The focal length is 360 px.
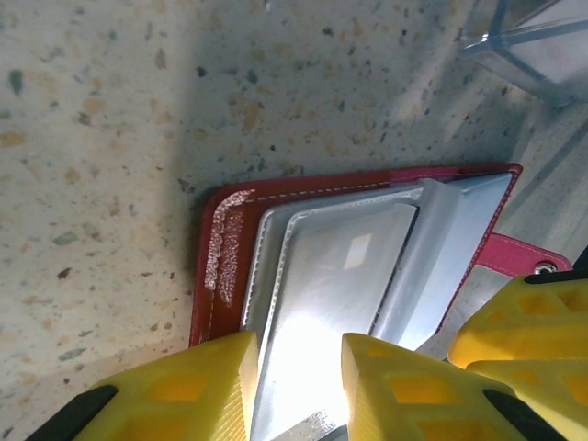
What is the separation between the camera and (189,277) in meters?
0.08

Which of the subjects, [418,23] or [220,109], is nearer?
[220,109]

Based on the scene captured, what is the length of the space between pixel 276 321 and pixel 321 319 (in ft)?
0.07

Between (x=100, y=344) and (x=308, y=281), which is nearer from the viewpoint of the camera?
(x=100, y=344)

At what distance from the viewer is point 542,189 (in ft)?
0.75

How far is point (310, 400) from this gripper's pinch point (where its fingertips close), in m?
0.06

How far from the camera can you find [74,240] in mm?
60

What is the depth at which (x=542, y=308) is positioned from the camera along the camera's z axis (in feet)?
0.39

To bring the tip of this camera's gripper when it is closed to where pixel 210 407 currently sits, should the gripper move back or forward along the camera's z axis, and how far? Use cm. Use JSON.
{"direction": "back", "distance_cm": 3.6}

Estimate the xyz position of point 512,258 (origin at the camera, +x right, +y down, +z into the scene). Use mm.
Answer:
(119, 21, 194)

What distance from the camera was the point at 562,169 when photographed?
0.24 m

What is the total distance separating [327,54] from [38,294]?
0.07 m

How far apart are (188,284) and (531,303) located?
115 millimetres

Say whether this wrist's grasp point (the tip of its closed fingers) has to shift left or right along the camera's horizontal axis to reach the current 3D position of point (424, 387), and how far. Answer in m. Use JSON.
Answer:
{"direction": "right", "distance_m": 0.024}

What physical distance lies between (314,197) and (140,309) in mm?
47

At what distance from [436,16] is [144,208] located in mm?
84

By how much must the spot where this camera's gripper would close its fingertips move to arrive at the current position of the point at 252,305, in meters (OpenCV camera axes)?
(-0.012, -0.013, -0.004)

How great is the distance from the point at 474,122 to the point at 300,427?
151 mm

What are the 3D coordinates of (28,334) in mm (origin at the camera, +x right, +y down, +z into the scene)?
(-47, 21, 63)

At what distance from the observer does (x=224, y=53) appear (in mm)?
61

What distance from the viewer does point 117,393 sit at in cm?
6.1

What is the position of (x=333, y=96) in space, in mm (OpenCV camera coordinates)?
(9, -28, 80)

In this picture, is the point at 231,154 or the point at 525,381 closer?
the point at 231,154

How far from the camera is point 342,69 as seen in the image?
0.257 feet

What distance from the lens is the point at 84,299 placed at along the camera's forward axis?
0.07 meters
